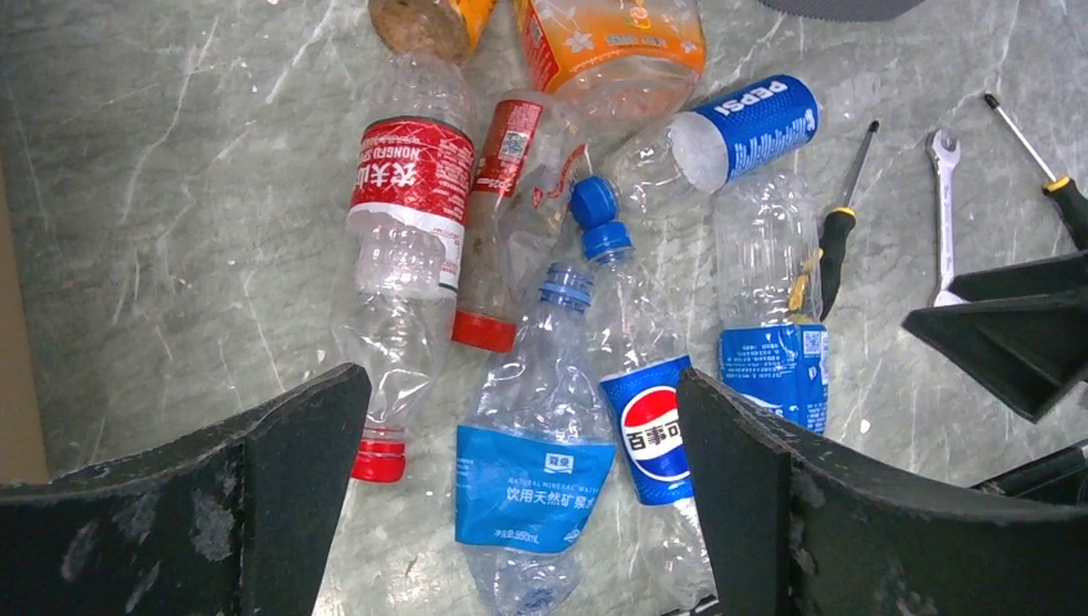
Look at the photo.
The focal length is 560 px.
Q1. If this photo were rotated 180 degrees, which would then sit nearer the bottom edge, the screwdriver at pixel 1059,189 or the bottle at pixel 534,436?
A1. The screwdriver

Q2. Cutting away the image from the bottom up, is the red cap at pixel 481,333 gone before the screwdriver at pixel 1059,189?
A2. Yes

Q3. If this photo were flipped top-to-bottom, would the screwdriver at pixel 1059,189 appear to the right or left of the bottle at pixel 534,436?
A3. Right

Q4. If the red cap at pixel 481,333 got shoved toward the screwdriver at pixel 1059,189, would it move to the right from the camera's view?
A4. Yes

